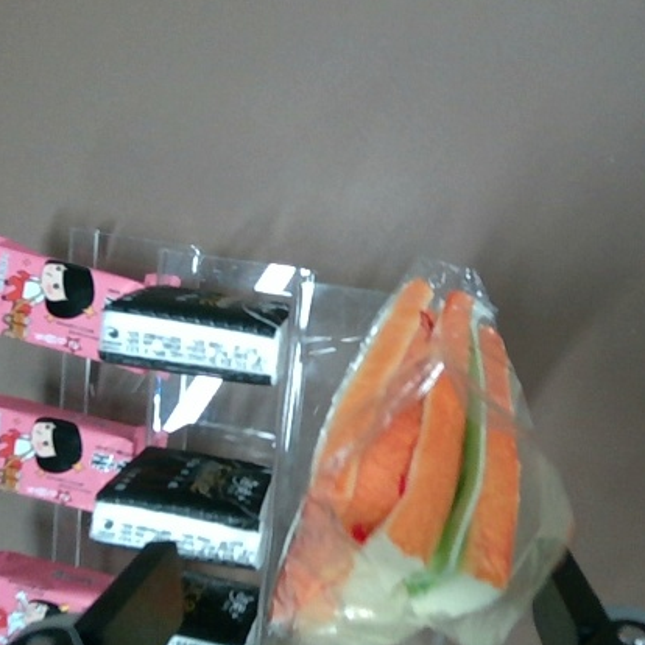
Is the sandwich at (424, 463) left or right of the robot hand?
Right
